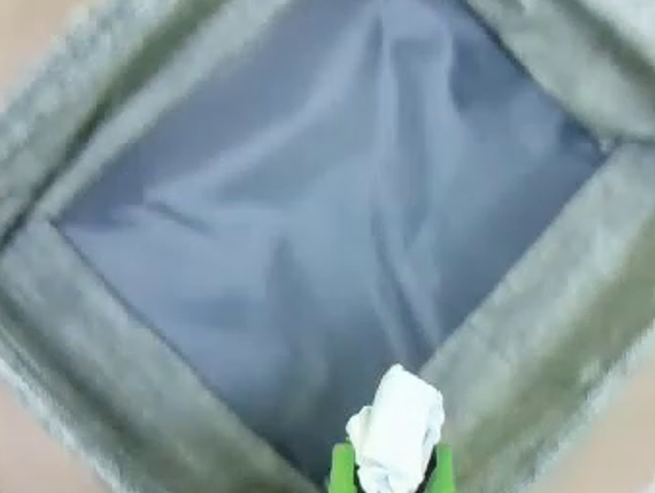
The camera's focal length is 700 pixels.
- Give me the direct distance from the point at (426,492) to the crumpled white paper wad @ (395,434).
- 0.5 in.
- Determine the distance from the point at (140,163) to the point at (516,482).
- 7.6 in.
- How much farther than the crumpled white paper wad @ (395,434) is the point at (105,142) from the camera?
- 5.8 in.
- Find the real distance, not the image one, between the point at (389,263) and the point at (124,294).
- 4.4 in.
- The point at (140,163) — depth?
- 11.1 in.
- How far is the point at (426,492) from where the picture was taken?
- 4.9 in.
